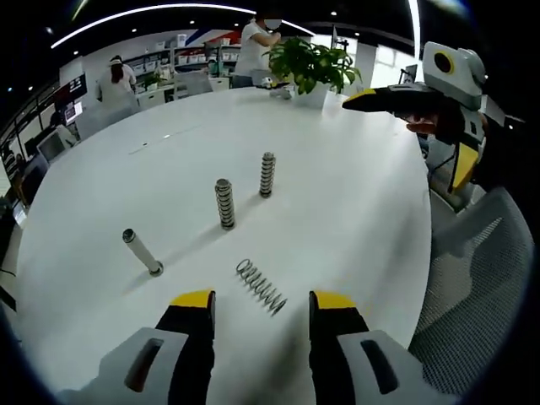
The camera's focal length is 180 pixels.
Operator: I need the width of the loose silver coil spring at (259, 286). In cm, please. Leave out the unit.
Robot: 1.9
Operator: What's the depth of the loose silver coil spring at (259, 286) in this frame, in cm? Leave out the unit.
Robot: 14.8
